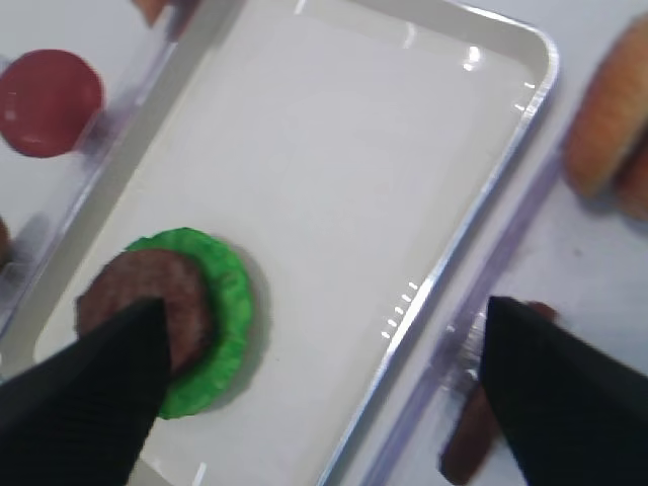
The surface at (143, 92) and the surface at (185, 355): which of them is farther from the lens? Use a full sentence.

In this photo, of the surface at (143, 92) and the surface at (185, 355), the more distant one is the surface at (143, 92).

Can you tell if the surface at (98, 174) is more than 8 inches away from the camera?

Yes.

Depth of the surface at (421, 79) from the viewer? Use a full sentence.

The depth of the surface at (421, 79) is 12.7 inches.

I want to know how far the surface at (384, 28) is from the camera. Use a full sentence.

The z-distance from the camera to the surface at (384, 28) is 13.3 inches.

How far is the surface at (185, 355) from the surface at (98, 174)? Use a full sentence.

The straight-line distance between the surface at (185, 355) and the surface at (98, 174) is 6.1 inches.

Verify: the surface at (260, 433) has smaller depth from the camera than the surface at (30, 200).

Yes.

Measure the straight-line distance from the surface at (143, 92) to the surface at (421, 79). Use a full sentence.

Measured point to point, the surface at (143, 92) and the surface at (421, 79) are 7.9 inches apart.

